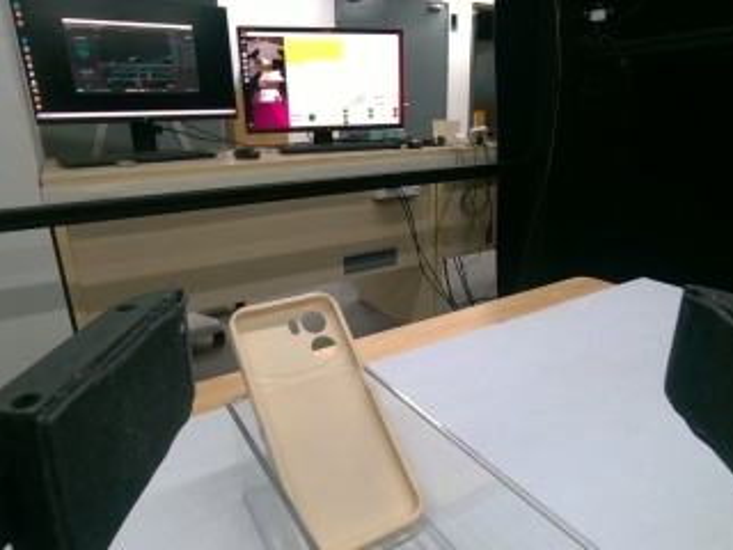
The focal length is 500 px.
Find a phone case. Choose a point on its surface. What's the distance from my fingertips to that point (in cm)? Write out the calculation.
Where the fingertips would meet: at (417, 307), depth: about 11.4 cm
Phone case: at (335, 454), depth: about 31.2 cm
Ahead = object depth - fingertip depth = 31.2 - 11.4 = 19.8 cm
Right of the fingertips: about -3.4 cm
Down from the fingertips: about 10.6 cm
Straight-line distance = sqrt(ahead^2 + right^2 + down^2) = sqrt(19.8^2 + (-3.4)^2 + 10.6^2) = 22.7 cm
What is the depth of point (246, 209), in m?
1.467
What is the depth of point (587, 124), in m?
1.534
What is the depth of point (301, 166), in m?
1.419
